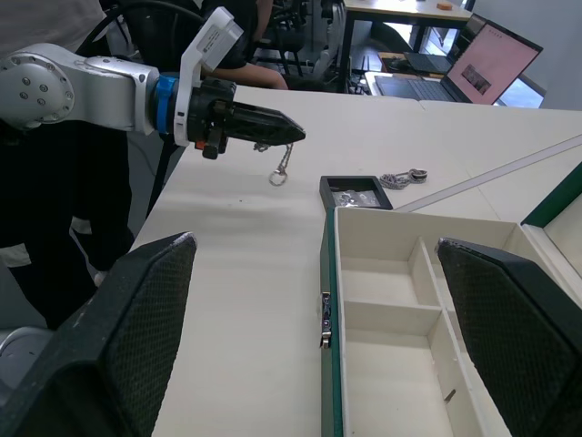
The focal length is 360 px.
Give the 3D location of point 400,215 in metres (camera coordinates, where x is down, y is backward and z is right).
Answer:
(-0.002, -0.306, 0.094)

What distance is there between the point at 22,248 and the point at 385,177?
0.735m

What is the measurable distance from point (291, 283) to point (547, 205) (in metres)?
0.224

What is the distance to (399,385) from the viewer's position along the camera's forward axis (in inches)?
9.48

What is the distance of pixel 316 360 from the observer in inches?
10.14

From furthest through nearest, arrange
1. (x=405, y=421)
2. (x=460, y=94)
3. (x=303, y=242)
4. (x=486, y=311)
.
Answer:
1. (x=460, y=94)
2. (x=303, y=242)
3. (x=405, y=421)
4. (x=486, y=311)

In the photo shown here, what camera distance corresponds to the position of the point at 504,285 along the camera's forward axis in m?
0.072

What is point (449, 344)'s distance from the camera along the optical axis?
23.7 cm

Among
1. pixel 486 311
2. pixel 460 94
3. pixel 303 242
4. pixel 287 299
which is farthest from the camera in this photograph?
pixel 460 94

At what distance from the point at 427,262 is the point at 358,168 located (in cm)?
21.2

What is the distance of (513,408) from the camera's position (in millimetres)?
71

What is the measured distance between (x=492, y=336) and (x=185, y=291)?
0.073 metres

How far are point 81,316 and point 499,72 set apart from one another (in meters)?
1.144

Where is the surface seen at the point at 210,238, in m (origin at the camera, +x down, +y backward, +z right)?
(0.021, -0.350, -0.079)

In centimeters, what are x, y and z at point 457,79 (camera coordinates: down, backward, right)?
(-42.4, -108.4, 51.3)

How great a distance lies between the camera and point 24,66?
26.9 centimetres

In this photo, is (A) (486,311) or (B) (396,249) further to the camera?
(B) (396,249)

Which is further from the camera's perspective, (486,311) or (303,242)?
(303,242)

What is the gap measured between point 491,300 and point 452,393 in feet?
0.611

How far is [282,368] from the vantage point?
0.251m

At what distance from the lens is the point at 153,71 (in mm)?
307

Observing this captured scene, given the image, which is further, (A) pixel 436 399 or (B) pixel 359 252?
(B) pixel 359 252

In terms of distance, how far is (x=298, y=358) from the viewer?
258mm
